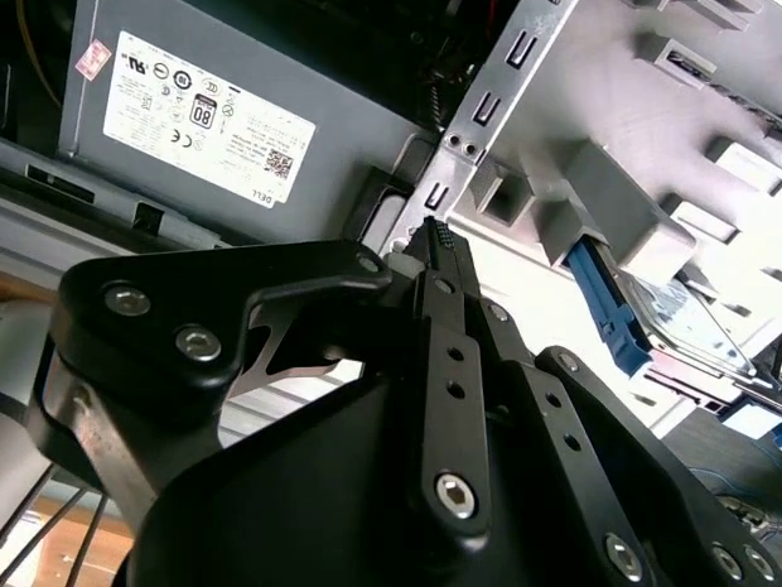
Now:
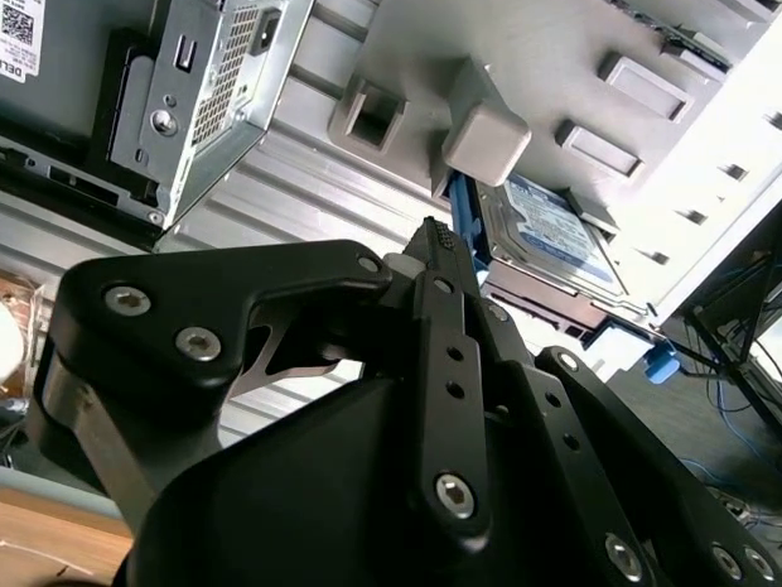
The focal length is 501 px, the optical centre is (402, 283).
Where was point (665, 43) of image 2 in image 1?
[770, 129]
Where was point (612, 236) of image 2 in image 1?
[713, 300]
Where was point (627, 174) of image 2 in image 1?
[725, 242]
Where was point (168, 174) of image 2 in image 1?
hidden
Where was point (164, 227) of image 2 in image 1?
hidden
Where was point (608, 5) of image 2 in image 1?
[722, 97]
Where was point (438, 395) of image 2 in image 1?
on the gripper
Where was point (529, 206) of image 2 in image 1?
hidden
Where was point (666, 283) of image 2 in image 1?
[746, 333]
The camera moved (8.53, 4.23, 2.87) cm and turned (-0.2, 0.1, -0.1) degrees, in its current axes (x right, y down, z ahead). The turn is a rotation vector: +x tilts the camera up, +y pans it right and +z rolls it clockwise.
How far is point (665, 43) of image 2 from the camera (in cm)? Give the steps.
In image 1: (770, 129)
Lens distortion: small
Corrected for the turn = (770, 129) rotated by (0.2, -0.1, 0.1) degrees = (769, 128)
Shift in x = 769 - 665 = 104 px
Pixels from centre = 769 - 402 = 367 px
Depth = (focal length · move right - pixels from centre · move ahead) / shift = (501 · 8.53 - 367 · 2.87) / 104 = (4273.53 - 1053.29) / 104 = 3220.24 / 104 = 31.0 cm
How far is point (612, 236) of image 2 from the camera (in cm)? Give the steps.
In image 1: (713, 300)
Lens distortion: small
Corrected for the turn = (713, 300) rotated by (0.2, -0.1, 0.1) degrees = (712, 299)
Shift in x = 712 - 612 = 100 px
Pixels from centre = 712 - 402 = 310 px
Depth = (focal length · move right - pixels from centre · move ahead) / shift = (501 · 8.53 - 310 · 2.87) / 100 = (4273.53 - 889.7) / 100 = 3383.83 / 100 = 33.8 cm
